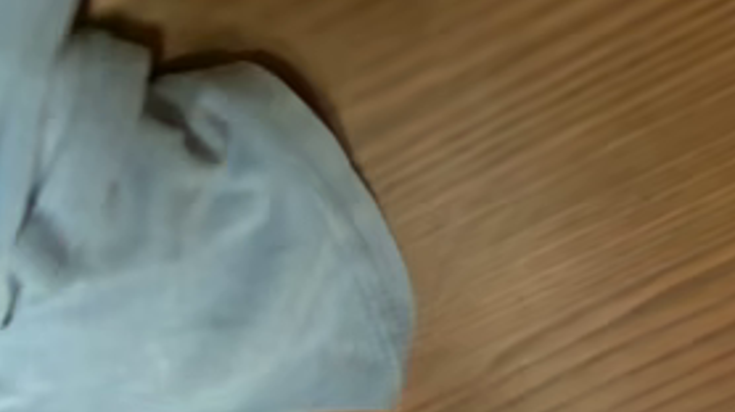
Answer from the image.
The spot at (530, 112) — depth (meters)? 0.241
The spot at (51, 410) — depth (meters)? 0.266
The spot at (64, 344) — depth (meters)? 0.252
The spot at (627, 130) — depth (meters)? 0.249
The spot at (294, 204) — depth (meters)? 0.240
The spot at (622, 101) — depth (meters)? 0.244
how far between the spot at (64, 344) and the spot at (731, 376)
Answer in meters. 0.216
